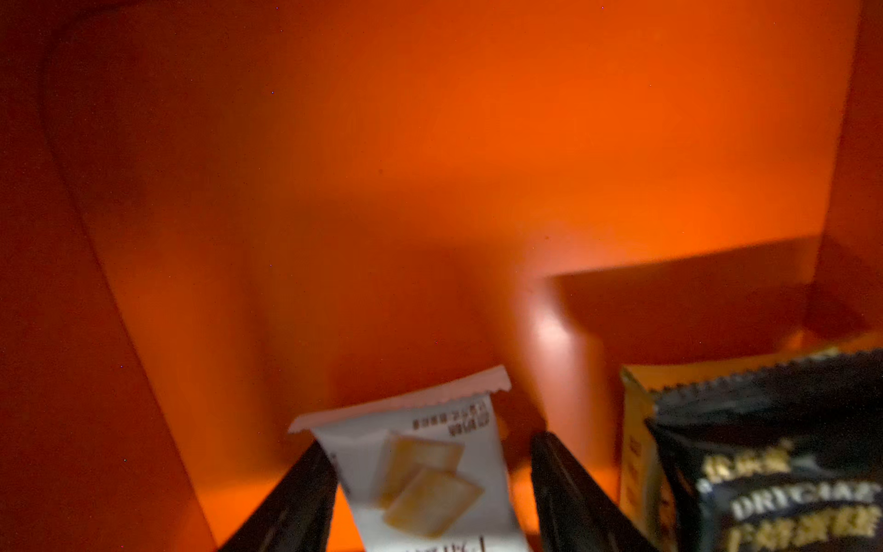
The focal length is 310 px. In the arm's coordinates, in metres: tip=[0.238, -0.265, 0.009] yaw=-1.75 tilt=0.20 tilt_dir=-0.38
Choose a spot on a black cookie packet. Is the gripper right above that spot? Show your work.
Black cookie packet: at (771, 438)
Where the gripper would land: (437, 445)
Offset right in the picture ~ 0.065 m
Offset up in the picture ~ 0.027 m
Picture right, in the arm's axes = (cos(yaw), sin(yaw)) = (cos(-1.75), sin(-1.75)) = (-0.178, -0.984)
Picture up, in the arm's axes = (-sin(yaw), cos(yaw)) = (0.984, -0.178)
Move = offset right * picture right + offset up * picture up = 0.065 * (-0.178, -0.984) + 0.027 * (0.984, -0.178) = (0.015, -0.069) m
New position = tip + move = (0.238, -0.265) + (0.015, -0.069) = (0.253, -0.334) m
Distance to move = sqrt(0.015**2 + (-0.069)**2) = 0.071 m
Lined up (within 0.02 m)? 0.071 >= 0.02, so no
